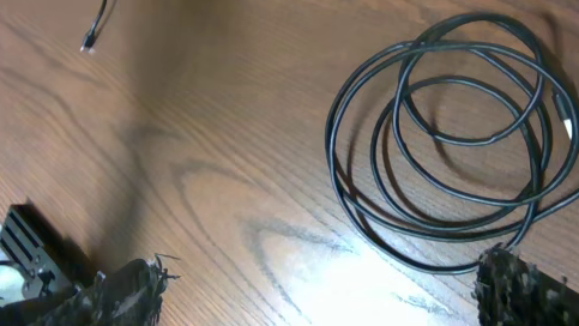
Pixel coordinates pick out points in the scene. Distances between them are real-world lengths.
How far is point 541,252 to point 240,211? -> My estimate is 24.2 cm.
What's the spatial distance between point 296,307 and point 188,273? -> Roughly 12.4 cm in a straight line.
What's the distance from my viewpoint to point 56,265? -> The depth is 45.9 cm.
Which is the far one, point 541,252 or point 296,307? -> Point 296,307 is more distant.
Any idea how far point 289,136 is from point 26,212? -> Just about 41.3 cm.
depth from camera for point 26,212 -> That's 53.9 cm.
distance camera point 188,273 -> Point 188,273 sits about 39.4 cm away.
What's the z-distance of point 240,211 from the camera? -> Its depth is about 36.7 cm.
